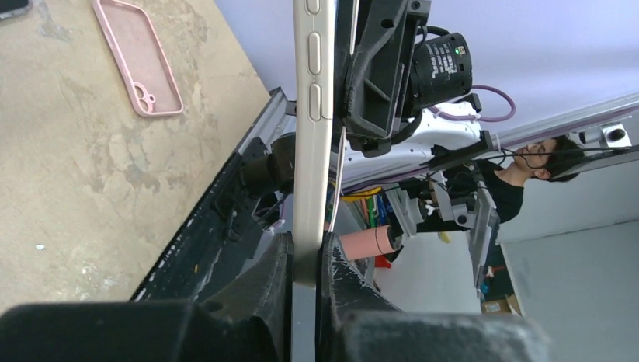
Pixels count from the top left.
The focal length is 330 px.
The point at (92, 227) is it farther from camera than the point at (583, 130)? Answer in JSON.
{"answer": false}
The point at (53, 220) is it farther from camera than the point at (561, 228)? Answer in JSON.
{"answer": false}
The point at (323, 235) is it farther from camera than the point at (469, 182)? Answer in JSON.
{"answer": false}
